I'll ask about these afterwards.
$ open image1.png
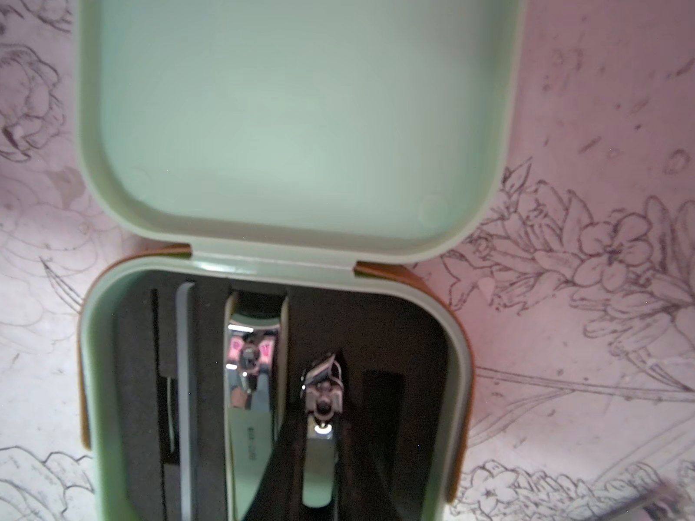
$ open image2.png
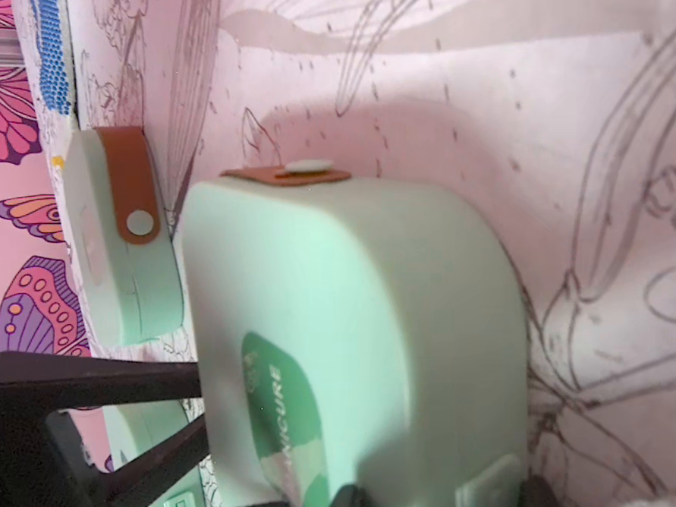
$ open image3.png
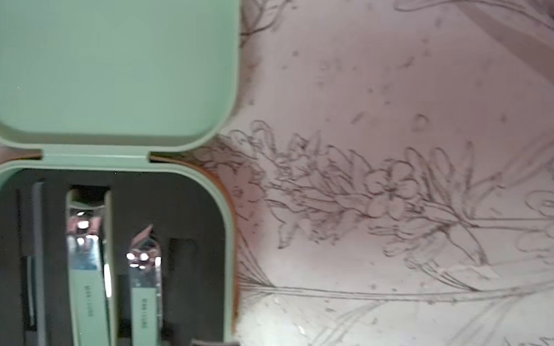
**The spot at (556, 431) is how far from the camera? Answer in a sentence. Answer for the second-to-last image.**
Along the camera's viewing axis, the spot at (556, 431) is 8.9 centimeters out.

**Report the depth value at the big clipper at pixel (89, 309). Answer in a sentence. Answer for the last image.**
Relative to the camera, the big clipper at pixel (89, 309) sits at a depth of 13.9 centimeters.

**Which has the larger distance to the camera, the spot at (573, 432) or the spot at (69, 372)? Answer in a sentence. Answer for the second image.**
Between the spot at (573, 432) and the spot at (69, 372), the one lying at greater depth is the spot at (69, 372).

